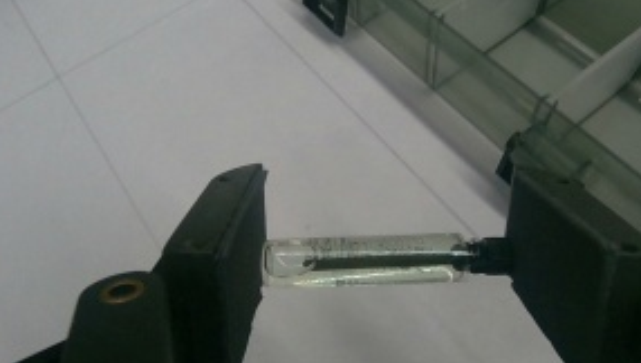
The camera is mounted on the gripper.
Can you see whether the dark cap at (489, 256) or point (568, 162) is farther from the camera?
point (568, 162)
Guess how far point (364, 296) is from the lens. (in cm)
16.4 centimeters
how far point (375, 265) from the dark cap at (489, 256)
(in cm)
2.2 centimeters
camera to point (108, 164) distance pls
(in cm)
20.3 centimeters
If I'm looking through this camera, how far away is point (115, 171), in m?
0.201 meters
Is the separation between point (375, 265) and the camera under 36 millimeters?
no
